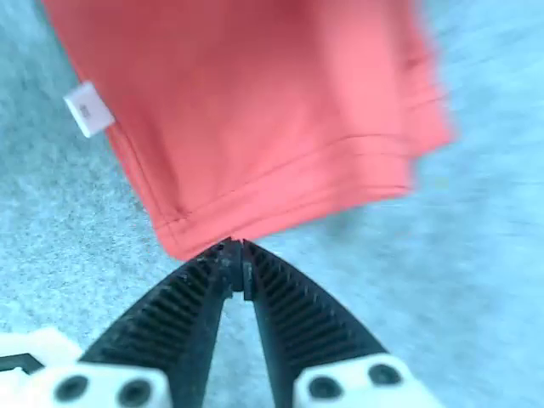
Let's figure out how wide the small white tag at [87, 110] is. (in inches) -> 0.6
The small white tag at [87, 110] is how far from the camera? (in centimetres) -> 17.6
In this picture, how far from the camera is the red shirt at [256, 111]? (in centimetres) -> 18.4
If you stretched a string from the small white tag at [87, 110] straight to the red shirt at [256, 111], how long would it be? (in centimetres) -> 7.7
